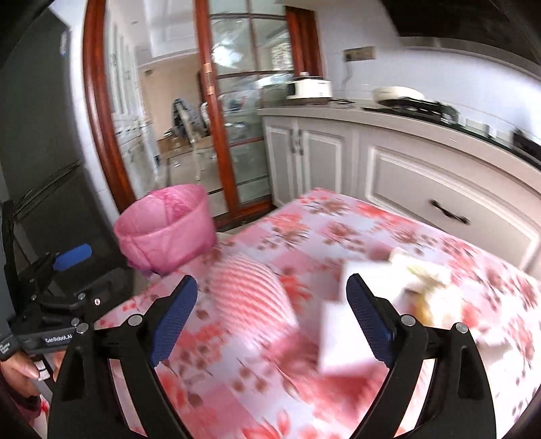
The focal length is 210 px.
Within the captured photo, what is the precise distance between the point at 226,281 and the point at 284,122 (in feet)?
3.200

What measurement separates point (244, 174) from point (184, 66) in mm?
4896

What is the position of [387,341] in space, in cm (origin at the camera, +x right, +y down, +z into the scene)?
(4.5, 4.7, 6.3)

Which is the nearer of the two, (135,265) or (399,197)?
(135,265)

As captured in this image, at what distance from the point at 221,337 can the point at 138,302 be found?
6.78 inches

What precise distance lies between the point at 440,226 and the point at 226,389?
1.996 feet

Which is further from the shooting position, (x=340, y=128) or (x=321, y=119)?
(x=321, y=119)

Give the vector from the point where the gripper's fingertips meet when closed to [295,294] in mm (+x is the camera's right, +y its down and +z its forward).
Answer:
(31, 64, 152)

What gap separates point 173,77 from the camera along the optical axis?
13.046 ft

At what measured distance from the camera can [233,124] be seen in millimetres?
1305

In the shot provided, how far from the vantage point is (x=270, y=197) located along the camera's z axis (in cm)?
167.0

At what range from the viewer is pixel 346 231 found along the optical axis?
38.4 cm

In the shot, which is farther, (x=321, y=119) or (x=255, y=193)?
(x=255, y=193)

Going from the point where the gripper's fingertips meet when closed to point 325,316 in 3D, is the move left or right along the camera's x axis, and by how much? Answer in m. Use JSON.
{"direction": "right", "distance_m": 0.050}

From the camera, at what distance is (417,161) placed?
1.482 feet

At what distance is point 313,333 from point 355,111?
623 millimetres

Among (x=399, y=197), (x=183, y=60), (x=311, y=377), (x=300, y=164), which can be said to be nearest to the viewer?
(x=311, y=377)

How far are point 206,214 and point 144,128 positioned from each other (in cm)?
310.3

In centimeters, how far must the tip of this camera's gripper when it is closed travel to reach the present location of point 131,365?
9.8

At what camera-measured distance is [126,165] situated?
1.298 metres

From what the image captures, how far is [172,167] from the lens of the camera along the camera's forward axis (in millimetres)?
3452

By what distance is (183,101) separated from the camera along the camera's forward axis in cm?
210.7

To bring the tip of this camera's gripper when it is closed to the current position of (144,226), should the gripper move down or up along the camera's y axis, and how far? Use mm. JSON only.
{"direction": "up", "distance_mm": 28}

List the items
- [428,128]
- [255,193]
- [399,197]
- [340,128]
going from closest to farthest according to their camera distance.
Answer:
[428,128] < [399,197] < [340,128] < [255,193]

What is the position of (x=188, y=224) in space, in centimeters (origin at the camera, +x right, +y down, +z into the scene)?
(-15.5, 0.2, 36.1)

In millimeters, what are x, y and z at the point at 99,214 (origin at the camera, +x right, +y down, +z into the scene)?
(-1099, -57, 985)

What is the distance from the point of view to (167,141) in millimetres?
4695
